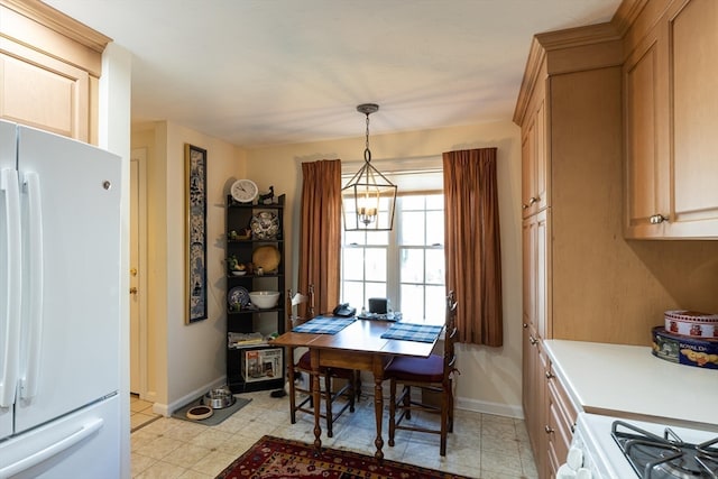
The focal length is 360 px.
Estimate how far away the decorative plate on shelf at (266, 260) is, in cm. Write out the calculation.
Opposite edges: (251, 258), (281, 258)
Real size ≈ 30.2 cm
Size in pixels = 281 - 251 = 30 px
Distance = focal length * real size / size in pixels = 360 * 30.2 / 30 = 362.4 cm
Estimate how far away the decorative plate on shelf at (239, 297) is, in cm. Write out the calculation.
Opposite edges: (227, 297), (249, 297)
Real size ≈ 22.3 cm
Size in pixels = 249 - 227 = 22 px
Distance = focal length * real size / size in pixels = 360 * 22.3 / 22 = 364.9 cm
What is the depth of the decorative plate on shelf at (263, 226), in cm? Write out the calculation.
Opposite edges: (249, 224), (280, 224)
Real size ≈ 30.8 cm
Size in pixels = 280 - 249 = 31 px
Distance = focal length * real size / size in pixels = 360 * 30.8 / 31 = 357.7 cm
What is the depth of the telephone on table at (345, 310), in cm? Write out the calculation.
Opposite edges: (333, 309), (356, 311)
Real size ≈ 21.2 cm
Size in pixels = sqrt((356 - 333)^2 + (311 - 309)^2) = 23 px
Distance = focal length * real size / size in pixels = 360 * 21.2 / 23 = 331.8 cm
